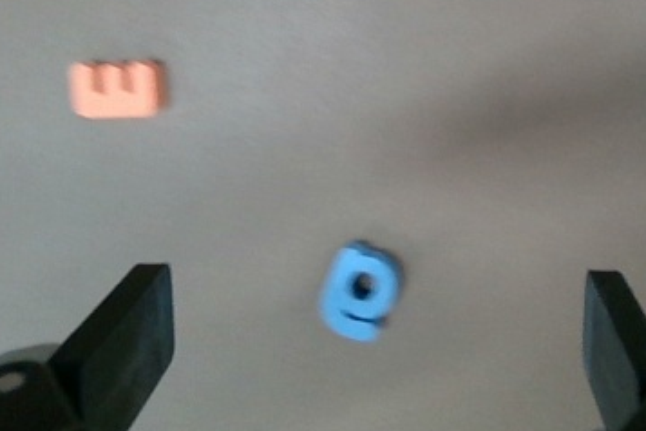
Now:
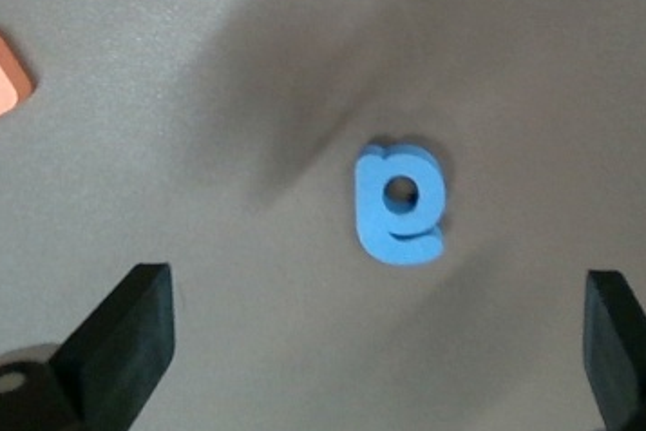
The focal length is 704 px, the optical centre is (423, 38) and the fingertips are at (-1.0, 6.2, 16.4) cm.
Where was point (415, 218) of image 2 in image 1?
[364, 306]
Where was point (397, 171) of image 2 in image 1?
[365, 268]
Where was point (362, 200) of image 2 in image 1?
[334, 278]
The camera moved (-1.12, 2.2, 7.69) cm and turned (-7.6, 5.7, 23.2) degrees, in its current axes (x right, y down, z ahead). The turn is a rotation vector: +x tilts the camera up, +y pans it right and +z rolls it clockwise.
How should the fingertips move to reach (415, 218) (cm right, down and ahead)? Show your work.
In image 1: (364, 306)
Lens distortion: small
Without the rotation = (364, 306) rotated by (7.6, -5.7, -23.2) degrees = (387, 222)
Shift in x = 387 - 415 = -28 px
Pixels from centre = 387 - 423 = -36 px
Depth = (focal length × move right - pixels from centre × move ahead) / shift = (704 × (-1.12) - (-36) × 7.69) / (-28) = (-788.48 - (-276.84)) / (-28) = -511.64 / (-28) = 18.3 cm
Right of the camera = (x - centre x) × depth / focal length = (415 - 423) × 18.3 / 704 = -0.2 cm
Down from the camera = (y - centre y) × depth / focal length = (218 - 38) × 18.3 / 704 = 4.7 cm
From the fingertips = (right, down, depth) - fingertips = (-0.2, 4.7, 18.3) - (-1.0, 6.2, 16.4) = (0.8, -1.5, 1.9) cm
Is that point where the fingertips would close? no
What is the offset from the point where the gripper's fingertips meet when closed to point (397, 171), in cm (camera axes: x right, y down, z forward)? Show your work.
In image 1: (365, 268)
Lens distortion: small
Without the rotation = (365, 268) rotated by (7.6, -5.7, -23.2) degrees = (374, 190)
Shift in x = 374 - 397 = -23 px
Pixels from centre = 374 - 423 = -49 px
Depth = (focal length × move right - pixels from centre × move ahead) / shift = (704 × (-1.12) - (-49) × 7.69) / (-23) = (-788.48 - (-376.81)) / (-23) = -411.67 / (-23) = 17.9 cm
Right of the camera = (x - centre x) × depth / focal length = (397 - 423) × 17.9 / 704 = -0.7 cm
Down from the camera = (y - centre y) × depth / focal length = (171 - 38) × 17.9 / 704 = 3.4 cm
From the fingertips = (right, down, depth) - fingertips = (-0.7, 3.4, 17.9) - (-1.0, 6.2, 16.4) = (0.3, -2.8, 1.5) cm
Is that point where the fingertips would close? no
